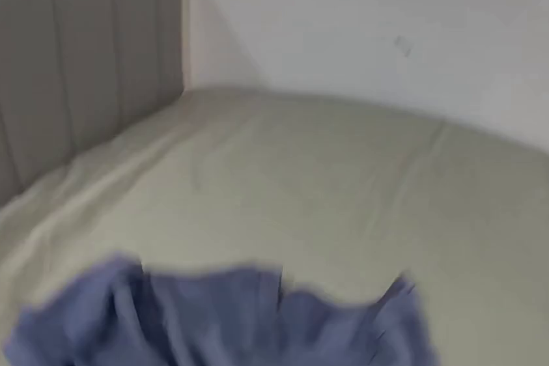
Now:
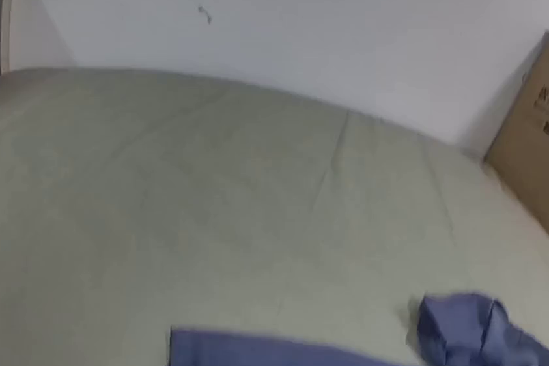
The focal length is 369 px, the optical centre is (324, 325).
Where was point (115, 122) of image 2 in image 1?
[361, 158]
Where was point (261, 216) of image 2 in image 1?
[544, 280]
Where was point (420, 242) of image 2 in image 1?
out of view
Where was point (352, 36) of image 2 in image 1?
[543, 77]
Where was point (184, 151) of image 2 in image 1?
[448, 200]
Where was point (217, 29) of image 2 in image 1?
[415, 62]
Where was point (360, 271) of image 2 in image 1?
out of view
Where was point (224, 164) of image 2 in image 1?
[489, 218]
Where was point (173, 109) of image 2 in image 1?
[405, 147]
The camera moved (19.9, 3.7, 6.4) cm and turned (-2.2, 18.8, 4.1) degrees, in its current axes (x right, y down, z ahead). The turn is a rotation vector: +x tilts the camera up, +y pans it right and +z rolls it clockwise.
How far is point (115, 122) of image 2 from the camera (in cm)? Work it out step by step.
In image 1: (361, 158)
Lens distortion: too large to triangulate
Depth by eye ≈ 48.6 cm
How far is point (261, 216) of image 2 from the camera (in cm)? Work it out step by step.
In image 1: (544, 280)
Lens distortion: too large to triangulate
Depth by eye ≈ 41.3 cm
